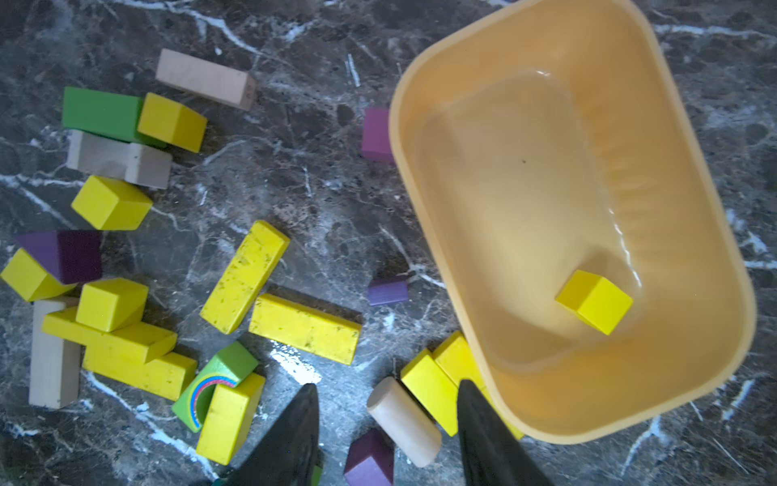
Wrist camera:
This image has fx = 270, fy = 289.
object width the yellow bar at (265, 244) (inches): 1.3
the yellow cube at (589, 296)-the yellow bar at (265, 244) closer to camera: yellow cube
the yellow bar at (265, 244) long side (inches): 3.7
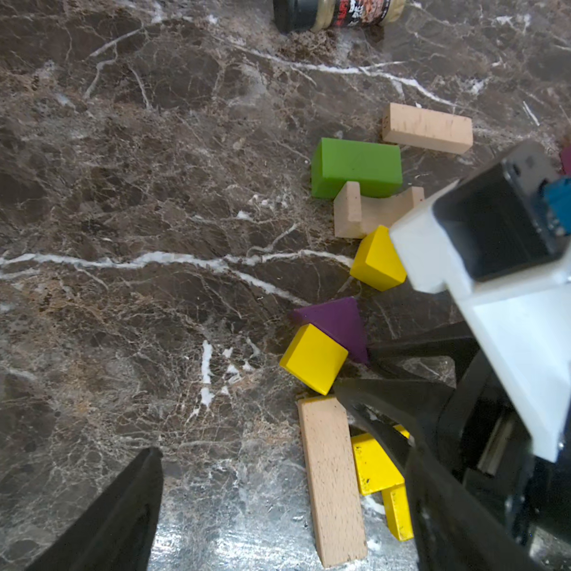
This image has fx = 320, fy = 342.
object width the yellow cube at (313, 358) (inches): 1.3
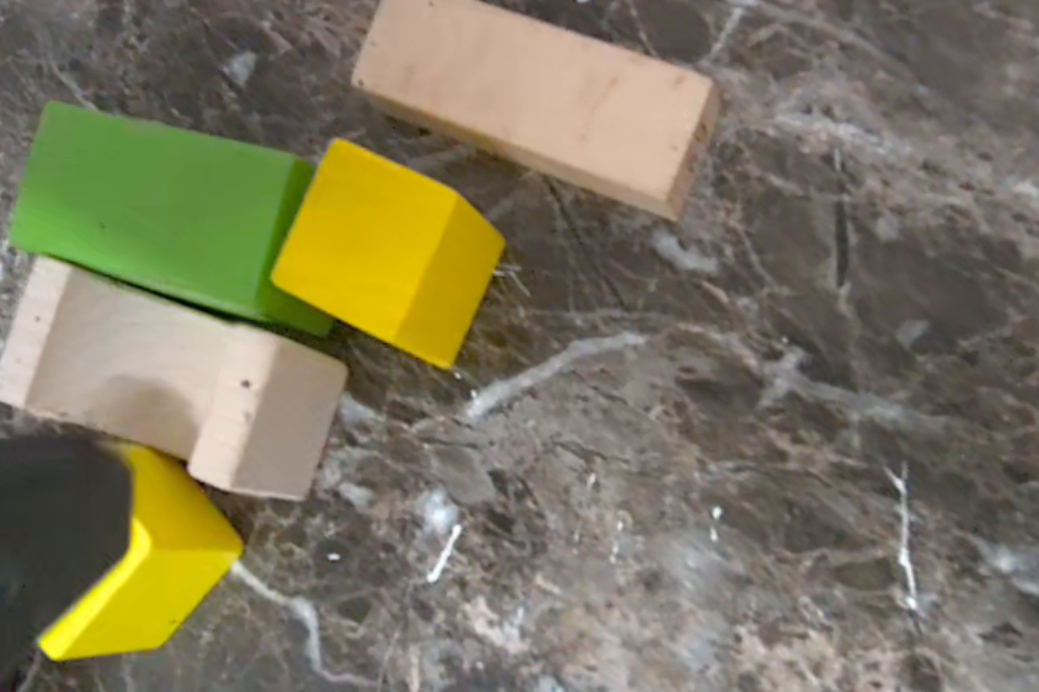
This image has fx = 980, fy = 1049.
object width the small yellow block at (385, 259) (inches): 1.5
